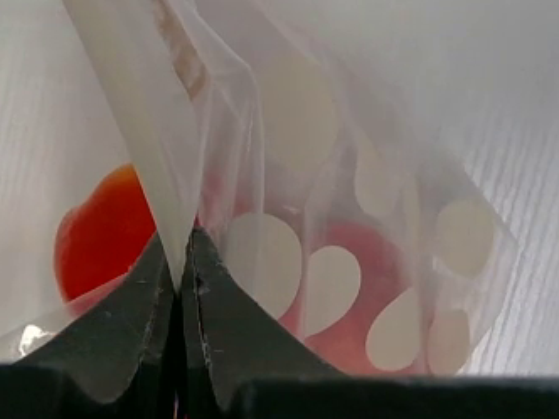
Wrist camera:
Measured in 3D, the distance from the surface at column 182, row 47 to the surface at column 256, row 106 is 4.3 centimetres.
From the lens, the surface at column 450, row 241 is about 29.6 centimetres away.
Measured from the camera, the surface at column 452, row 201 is 29.3 centimetres away.
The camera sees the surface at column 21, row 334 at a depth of 31.4 centimetres.
